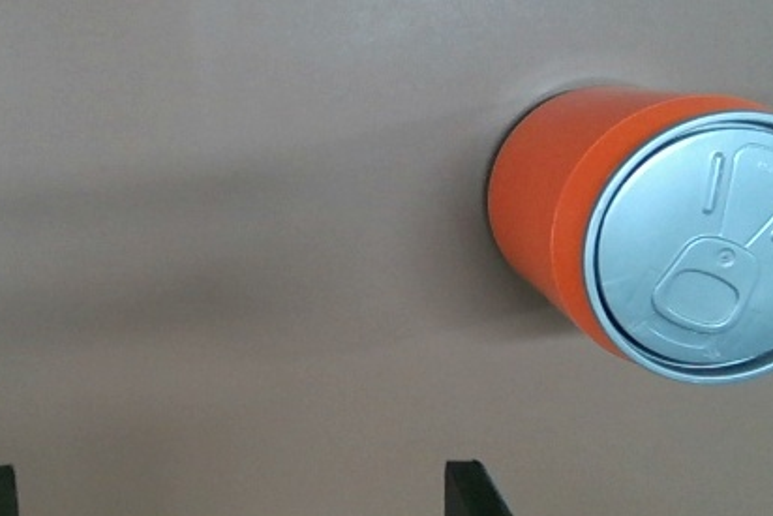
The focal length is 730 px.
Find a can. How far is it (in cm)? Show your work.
Pixel: (695, 226)
Edges: (618, 353), (733, 98)
Span in the image = sqrt((733 - 618)^2 + (353 - 98)^2) = 280 px
Physical span: about 16.5 cm
Depth = focal length * physical span / span in the image = 730 * 16.5 / 280 = 43.0 cm
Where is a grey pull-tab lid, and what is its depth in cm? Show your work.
Pixel: (728, 244)
Edges: (727, 113), (727, 379)
Span in the image = 379 - 113 = 266 px
Physical span: about 16.3 cm
Depth = focal length * physical span / span in the image = 730 * 16.3 / 266 = 44.7 cm
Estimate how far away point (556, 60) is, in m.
0.599
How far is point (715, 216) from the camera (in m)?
0.422
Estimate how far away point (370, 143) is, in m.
0.619
